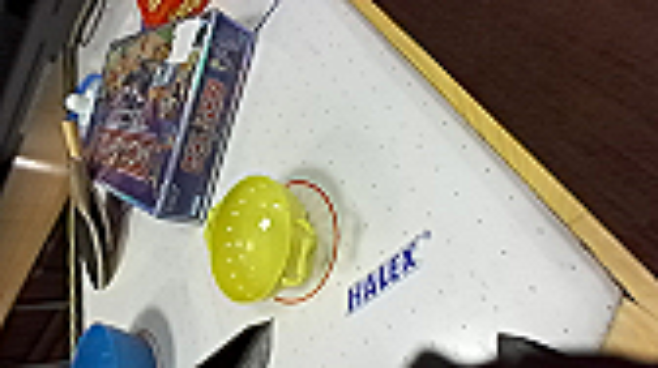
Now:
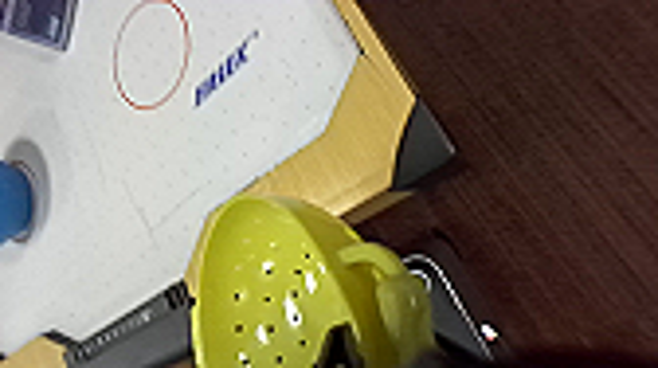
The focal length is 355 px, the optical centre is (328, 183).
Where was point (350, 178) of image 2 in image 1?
out of view
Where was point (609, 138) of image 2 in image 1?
out of view
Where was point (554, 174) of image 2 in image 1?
out of view
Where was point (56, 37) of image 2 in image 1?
[196, 214]
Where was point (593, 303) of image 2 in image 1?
out of view
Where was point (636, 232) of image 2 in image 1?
out of view
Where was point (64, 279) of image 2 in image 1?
out of view
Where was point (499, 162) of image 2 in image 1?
out of view
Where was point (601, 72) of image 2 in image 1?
out of view
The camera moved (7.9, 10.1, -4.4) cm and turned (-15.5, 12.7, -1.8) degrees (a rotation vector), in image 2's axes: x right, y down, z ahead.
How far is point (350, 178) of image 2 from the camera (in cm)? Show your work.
Match in image 1: out of view, so can't triangulate
Depth ~ 27.1 cm
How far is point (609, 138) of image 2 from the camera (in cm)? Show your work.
Match in image 1: out of view, so can't triangulate
Depth ~ 80.3 cm
